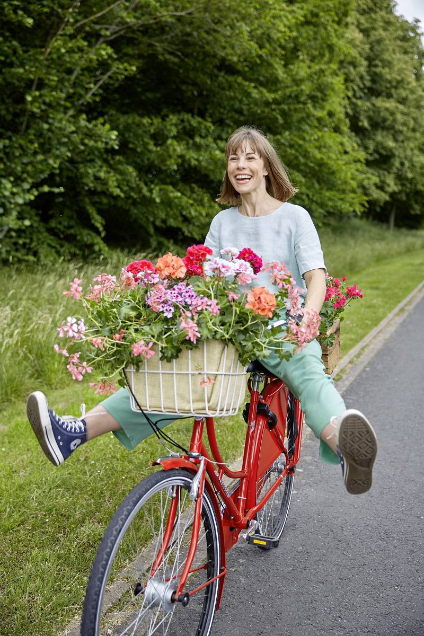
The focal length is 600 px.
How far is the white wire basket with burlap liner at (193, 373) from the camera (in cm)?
199.2
